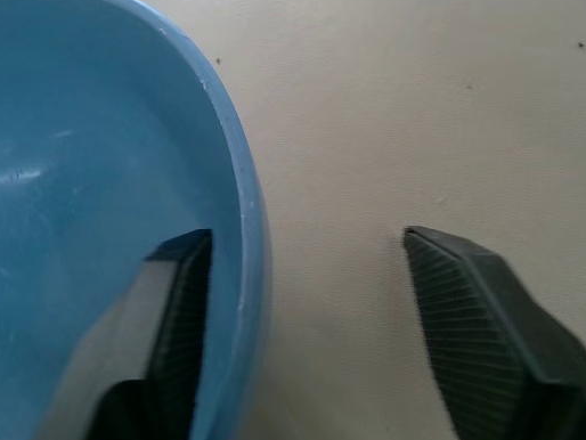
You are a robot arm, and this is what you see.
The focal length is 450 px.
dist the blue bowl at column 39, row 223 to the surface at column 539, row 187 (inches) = 5.5
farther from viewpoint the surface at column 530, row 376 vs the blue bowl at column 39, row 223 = blue bowl at column 39, row 223
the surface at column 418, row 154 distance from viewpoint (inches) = 4.7
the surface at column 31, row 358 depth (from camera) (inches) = 5.3
